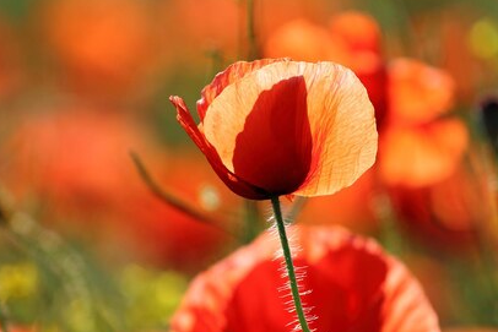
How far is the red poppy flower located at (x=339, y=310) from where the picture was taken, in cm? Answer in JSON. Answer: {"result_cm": 46.4}
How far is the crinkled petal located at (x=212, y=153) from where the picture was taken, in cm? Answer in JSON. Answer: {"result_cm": 40.2}
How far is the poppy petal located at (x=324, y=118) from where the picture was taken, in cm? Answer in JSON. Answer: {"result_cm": 40.2}
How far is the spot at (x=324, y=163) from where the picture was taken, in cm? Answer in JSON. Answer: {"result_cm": 40.4}
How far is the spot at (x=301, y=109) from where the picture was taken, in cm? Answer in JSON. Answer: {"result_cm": 40.4}
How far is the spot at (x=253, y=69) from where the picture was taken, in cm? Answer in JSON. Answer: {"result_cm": 40.2}
